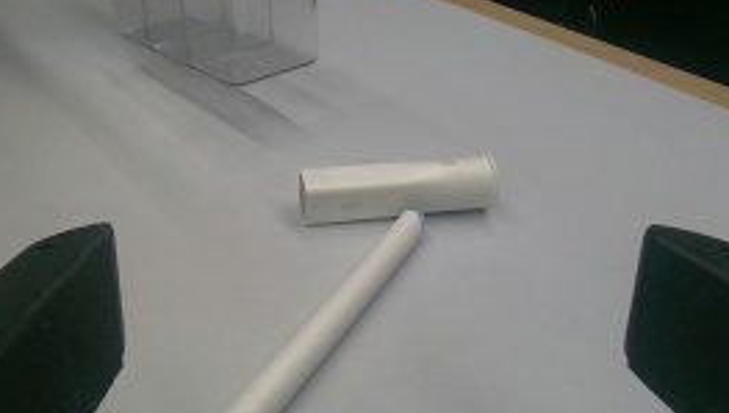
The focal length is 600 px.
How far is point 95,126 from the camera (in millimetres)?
317

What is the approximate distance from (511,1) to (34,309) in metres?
1.785

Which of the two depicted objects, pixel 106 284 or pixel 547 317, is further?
pixel 547 317

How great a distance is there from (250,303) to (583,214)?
170 millimetres

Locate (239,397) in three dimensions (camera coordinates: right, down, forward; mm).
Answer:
(-38, 58, 177)

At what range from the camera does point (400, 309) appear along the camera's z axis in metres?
0.231

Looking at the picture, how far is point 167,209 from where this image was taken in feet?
0.866

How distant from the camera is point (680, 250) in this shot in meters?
0.090

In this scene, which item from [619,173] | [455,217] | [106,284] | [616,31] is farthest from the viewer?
[616,31]

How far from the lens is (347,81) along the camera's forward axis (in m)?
0.400

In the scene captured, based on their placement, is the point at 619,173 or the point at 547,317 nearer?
the point at 547,317

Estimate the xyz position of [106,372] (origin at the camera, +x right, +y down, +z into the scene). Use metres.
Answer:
(-0.037, 0.024, 0.084)

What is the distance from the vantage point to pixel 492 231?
0.280 m

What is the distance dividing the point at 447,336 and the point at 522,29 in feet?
1.379

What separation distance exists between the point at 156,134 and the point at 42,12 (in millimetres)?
221

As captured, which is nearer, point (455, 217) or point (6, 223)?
point (6, 223)

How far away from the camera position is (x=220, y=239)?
9.91 inches

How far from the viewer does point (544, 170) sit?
33.2 centimetres

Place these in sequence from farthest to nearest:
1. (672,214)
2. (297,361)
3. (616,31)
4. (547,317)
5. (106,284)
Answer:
(616,31)
(672,214)
(547,317)
(297,361)
(106,284)

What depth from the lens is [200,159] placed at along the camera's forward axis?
11.87 inches

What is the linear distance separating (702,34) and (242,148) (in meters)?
1.845

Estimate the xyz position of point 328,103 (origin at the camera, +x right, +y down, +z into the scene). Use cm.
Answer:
(-2.3, -6.3, 36.8)

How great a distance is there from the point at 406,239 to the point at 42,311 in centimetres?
19.4
